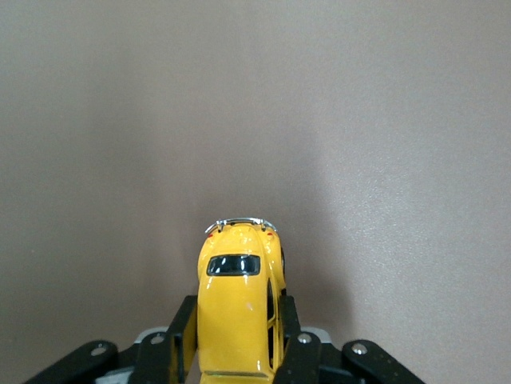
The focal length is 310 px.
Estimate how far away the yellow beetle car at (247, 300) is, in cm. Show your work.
Actual size ≈ 3.8 cm
Edges: (198, 300), (279, 300)
Apparent size = 279 - 198 = 81 px
Distance from the camera = focal length * actual size / apparent size = 310 * 3.8 / 81 = 14.5 cm
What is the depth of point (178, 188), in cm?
18.8
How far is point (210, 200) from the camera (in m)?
0.185
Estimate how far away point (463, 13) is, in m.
0.171
